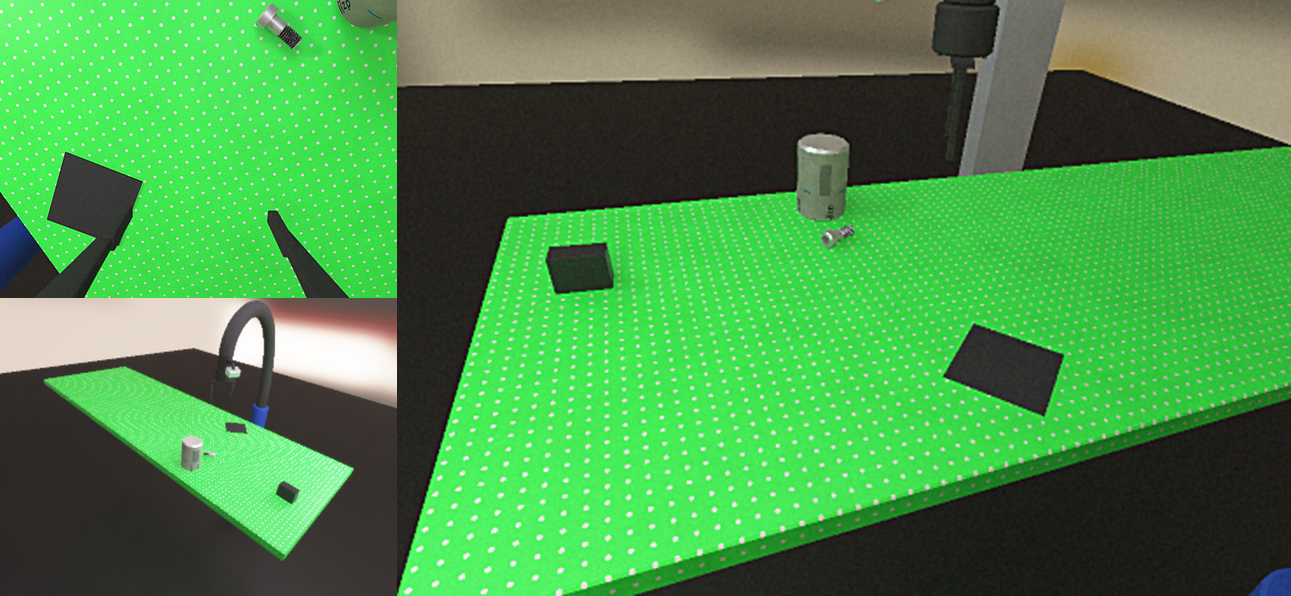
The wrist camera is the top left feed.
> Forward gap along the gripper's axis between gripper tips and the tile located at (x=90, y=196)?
roughly 7.1 inches
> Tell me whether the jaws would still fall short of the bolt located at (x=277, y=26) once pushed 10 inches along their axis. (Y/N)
N
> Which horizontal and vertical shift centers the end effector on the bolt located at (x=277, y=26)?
right 3.0 inches and up 5.0 inches
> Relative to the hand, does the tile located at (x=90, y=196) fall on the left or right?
left
